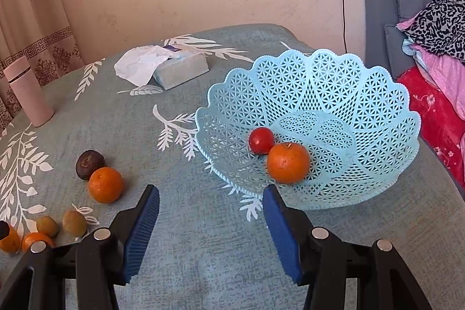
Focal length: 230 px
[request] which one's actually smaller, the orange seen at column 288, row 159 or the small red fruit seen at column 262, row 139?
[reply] small red fruit
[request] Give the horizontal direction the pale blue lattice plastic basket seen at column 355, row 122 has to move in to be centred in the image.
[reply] left
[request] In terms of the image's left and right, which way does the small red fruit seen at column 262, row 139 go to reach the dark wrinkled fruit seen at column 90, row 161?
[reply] left
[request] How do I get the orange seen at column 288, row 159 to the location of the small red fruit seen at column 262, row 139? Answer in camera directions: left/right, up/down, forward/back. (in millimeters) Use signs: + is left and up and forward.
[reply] [15, 16, 36]
